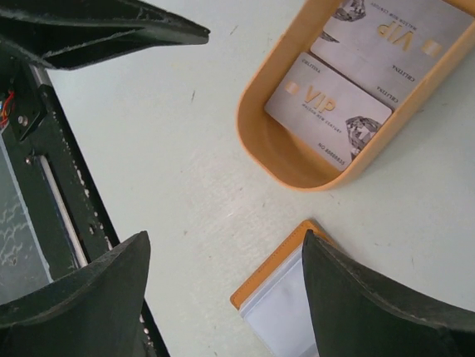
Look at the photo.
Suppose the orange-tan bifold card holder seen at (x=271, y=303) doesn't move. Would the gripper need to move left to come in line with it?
No.
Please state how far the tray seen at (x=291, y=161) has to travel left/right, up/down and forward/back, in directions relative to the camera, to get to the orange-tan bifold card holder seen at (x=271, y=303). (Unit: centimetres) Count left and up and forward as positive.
[+1.5, -11.4, +0.4]
